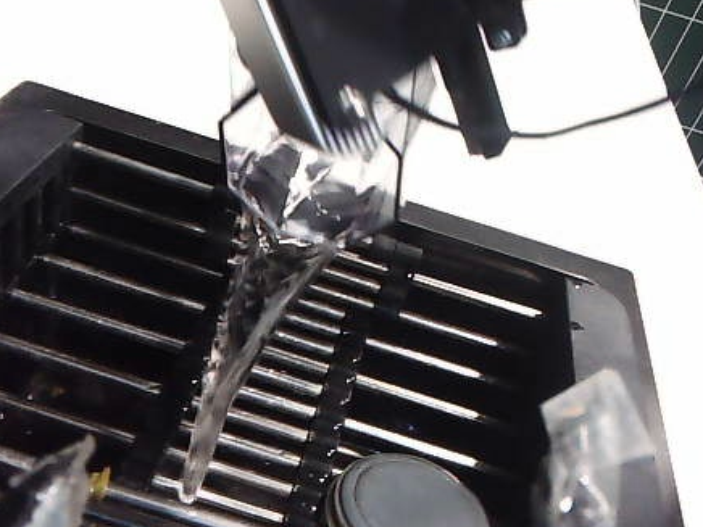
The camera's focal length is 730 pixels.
Which way to the dark slatted rack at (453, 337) from the tool tip, left or right?
=> Right
Compute the x-y correction (tool frame, no approach) needed to point the gripper at the round grey drain plug. A rough figure will do. Spell it out.
=> Right: two centimetres, down: twenty-two centimetres
If we only count the gripper's forward direction, how far is the dark slatted rack from the fingertips? A rough figure will do. Spell it out.
=> Twenty-eight centimetres
distance from camera to the round grey drain plug? A rough figure will do. Spell it out.
=> Thirty-four centimetres
